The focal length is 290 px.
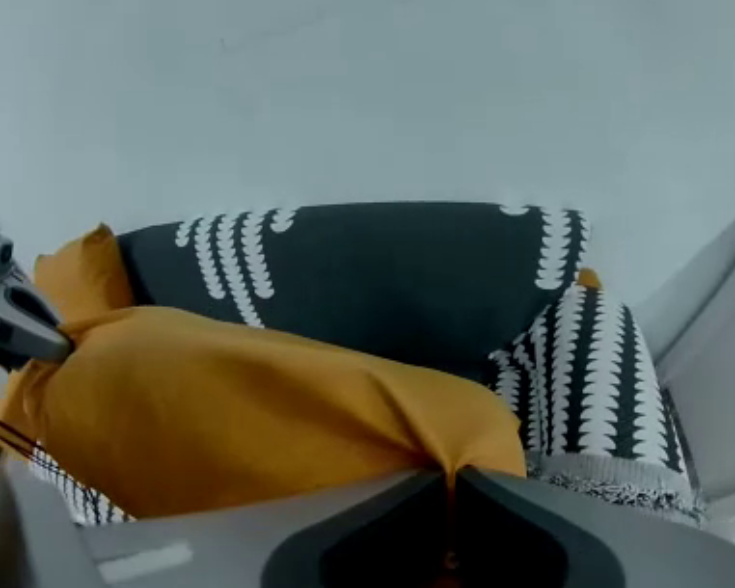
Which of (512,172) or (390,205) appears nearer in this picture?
(512,172)

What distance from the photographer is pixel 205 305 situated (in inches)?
27.48

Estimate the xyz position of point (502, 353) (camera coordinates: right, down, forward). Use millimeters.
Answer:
(258, 115, 512)

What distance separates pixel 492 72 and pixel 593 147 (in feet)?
0.60

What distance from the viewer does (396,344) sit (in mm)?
579

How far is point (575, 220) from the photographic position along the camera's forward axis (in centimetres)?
37.7

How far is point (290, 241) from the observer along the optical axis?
0.54 m

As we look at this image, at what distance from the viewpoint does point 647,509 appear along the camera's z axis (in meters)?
0.15

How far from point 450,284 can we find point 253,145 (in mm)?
422

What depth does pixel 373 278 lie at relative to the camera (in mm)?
515

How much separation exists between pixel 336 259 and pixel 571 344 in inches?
16.01

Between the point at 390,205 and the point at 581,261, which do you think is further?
the point at 390,205

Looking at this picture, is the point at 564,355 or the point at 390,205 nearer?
the point at 564,355

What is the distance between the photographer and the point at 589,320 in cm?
33.7

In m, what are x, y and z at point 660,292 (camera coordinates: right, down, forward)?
(0.603, -0.024, 0.414)

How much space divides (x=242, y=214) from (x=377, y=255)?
0.973 ft

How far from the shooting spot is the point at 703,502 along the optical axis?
132 millimetres

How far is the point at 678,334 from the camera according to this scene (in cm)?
45.2

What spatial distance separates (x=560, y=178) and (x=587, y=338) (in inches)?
10.00

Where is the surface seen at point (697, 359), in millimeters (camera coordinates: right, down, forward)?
(734, 131, 377)

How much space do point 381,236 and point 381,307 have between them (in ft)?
0.43
